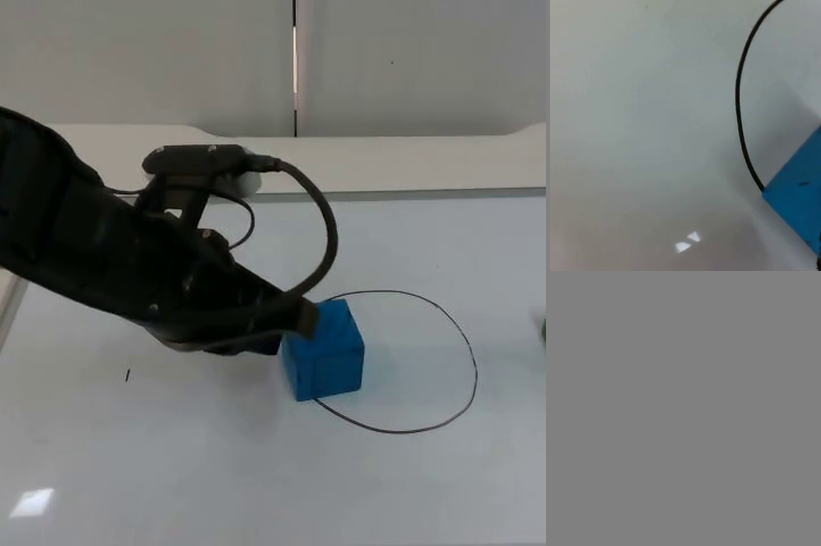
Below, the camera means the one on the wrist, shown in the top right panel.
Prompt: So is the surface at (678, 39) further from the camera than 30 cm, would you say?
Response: no

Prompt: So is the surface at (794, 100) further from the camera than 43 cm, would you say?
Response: no

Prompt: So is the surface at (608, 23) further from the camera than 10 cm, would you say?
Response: yes

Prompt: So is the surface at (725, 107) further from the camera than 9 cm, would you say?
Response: yes

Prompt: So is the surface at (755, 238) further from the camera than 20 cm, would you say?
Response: no

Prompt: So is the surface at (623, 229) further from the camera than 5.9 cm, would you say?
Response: yes

